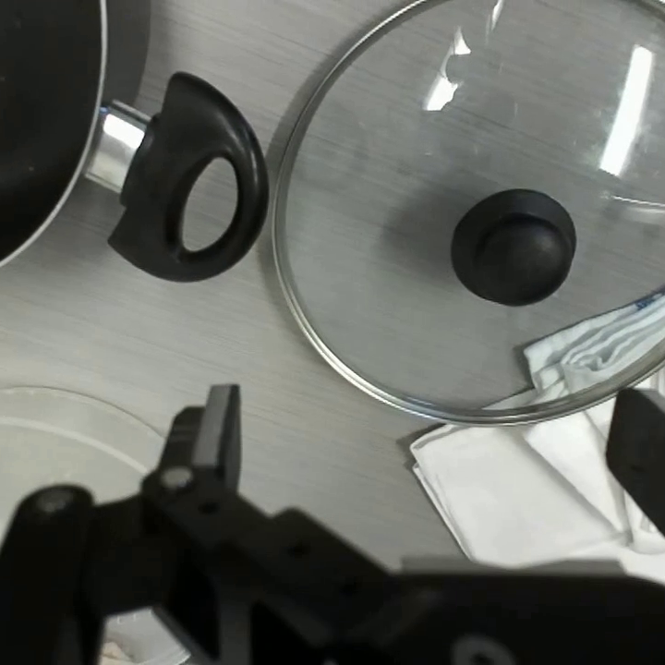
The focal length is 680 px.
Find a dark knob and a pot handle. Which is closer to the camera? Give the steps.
Dark knob: pixel (513, 243), depth: about 30.9 cm
Pot handle: pixel (198, 132), depth: about 25.1 cm
Comparison: 25.1 < 30.9
Closer: pot handle
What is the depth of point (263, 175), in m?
0.255
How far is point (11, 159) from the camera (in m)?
0.364
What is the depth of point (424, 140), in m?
0.351
